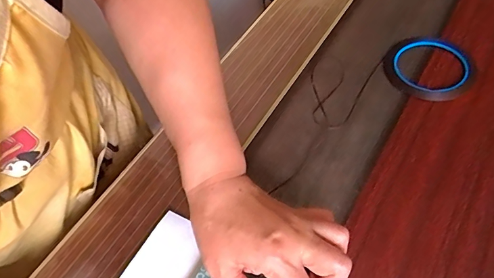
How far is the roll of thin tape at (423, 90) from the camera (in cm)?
42.8
